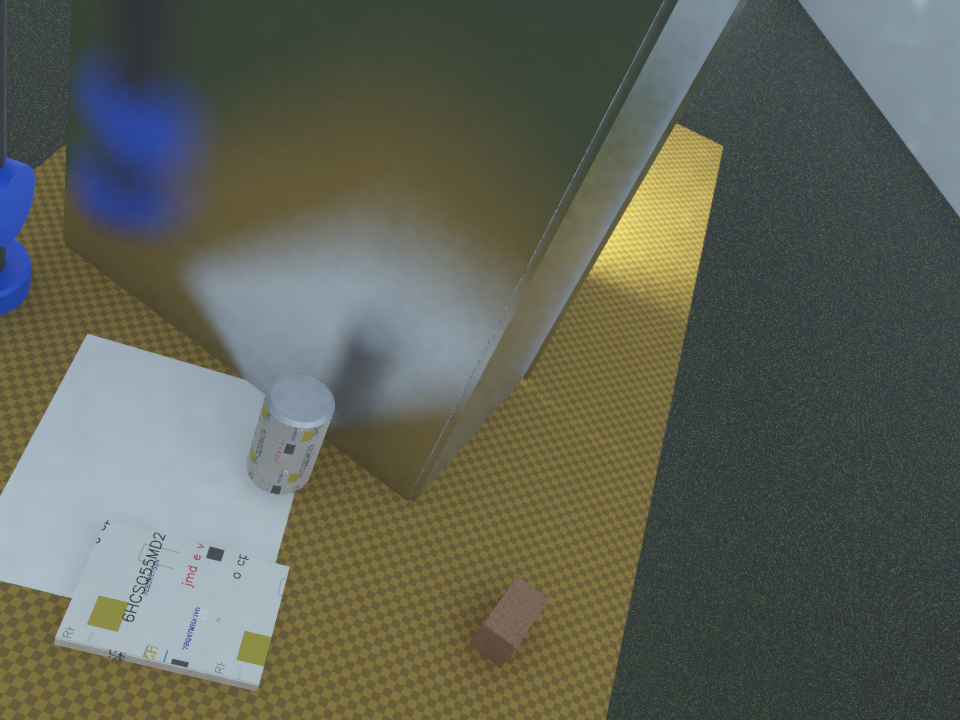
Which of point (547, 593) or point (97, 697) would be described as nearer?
point (97, 697)

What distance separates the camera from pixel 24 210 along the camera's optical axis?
96.8 centimetres

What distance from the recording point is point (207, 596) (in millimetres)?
873

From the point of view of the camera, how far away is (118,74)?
2.974 feet

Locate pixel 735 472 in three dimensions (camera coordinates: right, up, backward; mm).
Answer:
(616, -271, -2330)

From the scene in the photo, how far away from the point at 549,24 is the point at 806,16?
4.255 metres

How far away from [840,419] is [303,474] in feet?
6.542

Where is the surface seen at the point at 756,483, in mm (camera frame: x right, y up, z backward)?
(667, -298, -2329)

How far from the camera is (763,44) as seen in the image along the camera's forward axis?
405.8cm

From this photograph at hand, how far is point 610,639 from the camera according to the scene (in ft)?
3.289

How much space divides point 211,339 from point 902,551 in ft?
6.263

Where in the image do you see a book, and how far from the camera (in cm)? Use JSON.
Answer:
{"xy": [175, 606], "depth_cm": 85.7}

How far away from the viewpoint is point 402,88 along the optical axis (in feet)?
2.468

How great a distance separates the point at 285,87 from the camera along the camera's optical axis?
0.812 m

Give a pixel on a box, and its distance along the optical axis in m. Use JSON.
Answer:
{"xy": [508, 622], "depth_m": 0.922}

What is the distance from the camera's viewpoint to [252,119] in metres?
0.850

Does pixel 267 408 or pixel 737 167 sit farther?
pixel 737 167

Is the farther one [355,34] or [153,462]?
[153,462]

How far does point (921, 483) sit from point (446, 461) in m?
1.919
